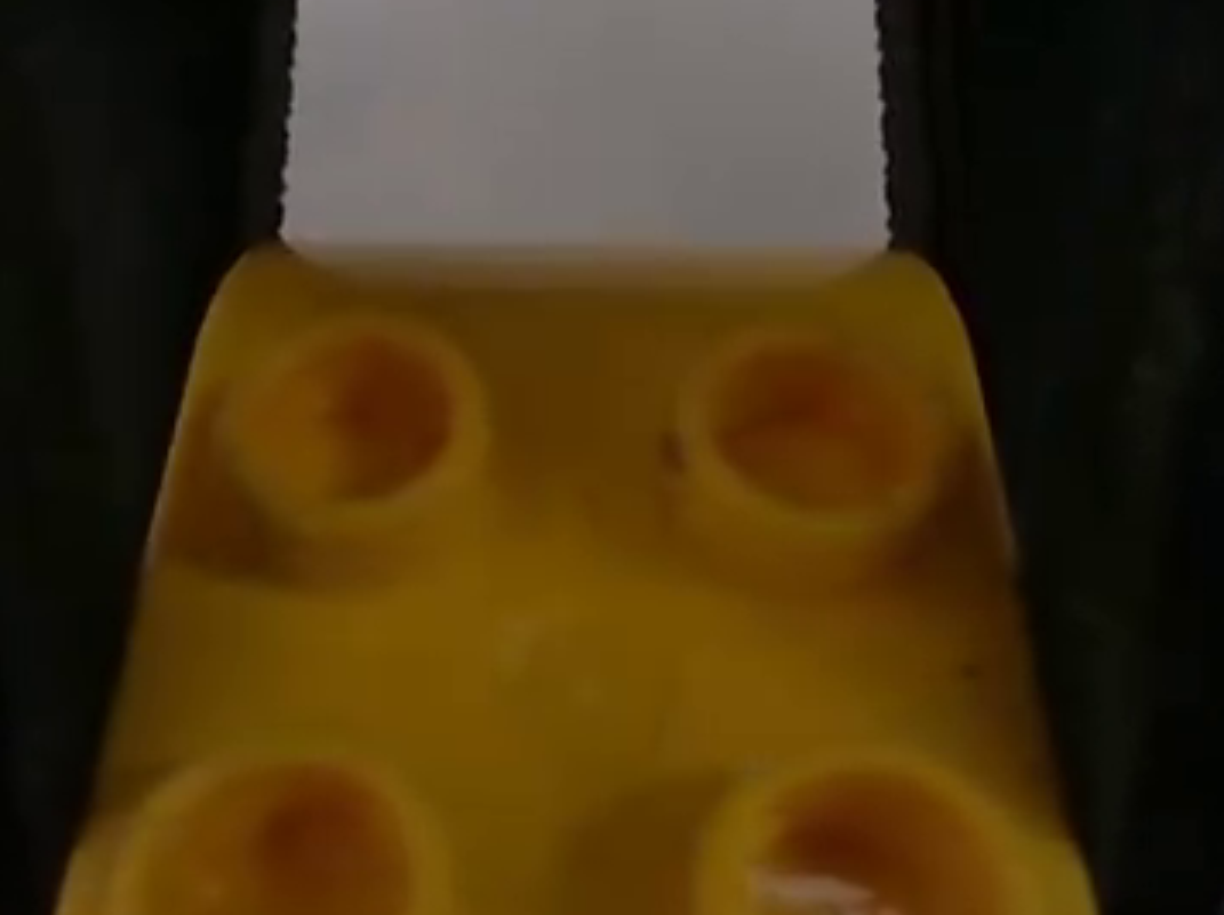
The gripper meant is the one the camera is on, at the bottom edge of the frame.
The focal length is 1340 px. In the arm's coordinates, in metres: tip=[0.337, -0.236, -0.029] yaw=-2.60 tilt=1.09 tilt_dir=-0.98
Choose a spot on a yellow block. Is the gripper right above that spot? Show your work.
Yellow block: at (560, 690)
Spot straight below the gripper: (581, 875)
Error right in the image ≈ 0.002 m
Error up in the image ≈ -0.004 m
Image right, in the arm's axes = (cos(yaw), sin(yaw)) = (cos(-2.60), sin(-2.60)) = (-0.857, -0.516)
Image up, in the arm's axes = (-sin(yaw), cos(yaw)) = (0.516, -0.857)
Move = error right × image right + error up × image up = 0.002 × (-0.857, -0.516) + (-0.004) × (0.516, -0.857) = (-0.004, 0.002) m
Goal = tip + move = (0.337, -0.236) + (-0.004, 0.002) = (0.333, -0.234) m
Length of the move = √((-0.004)² + 0.002²) = 0.004 m
Lined up (within 0.02 m)? 0.004 < 0.02, so yes
